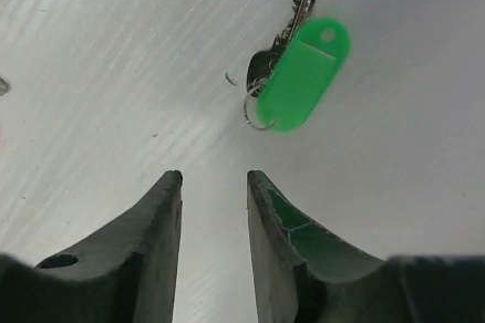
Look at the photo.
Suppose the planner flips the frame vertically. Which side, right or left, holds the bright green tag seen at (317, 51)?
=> right
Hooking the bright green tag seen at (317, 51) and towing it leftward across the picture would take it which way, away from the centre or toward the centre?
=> toward the centre
